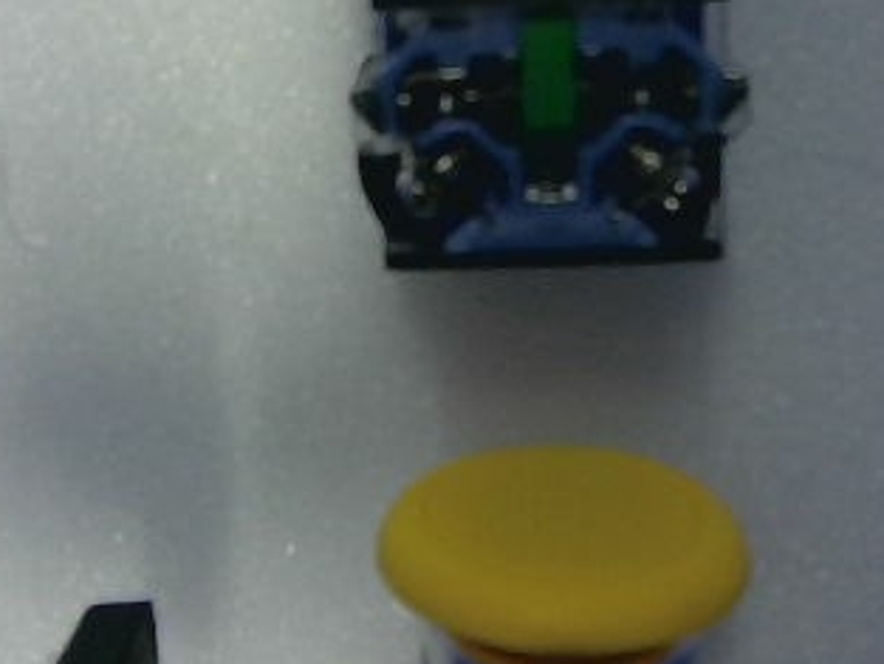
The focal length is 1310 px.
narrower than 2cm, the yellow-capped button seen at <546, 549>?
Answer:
No
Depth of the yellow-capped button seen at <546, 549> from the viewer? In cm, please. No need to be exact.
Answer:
Close to 14cm.
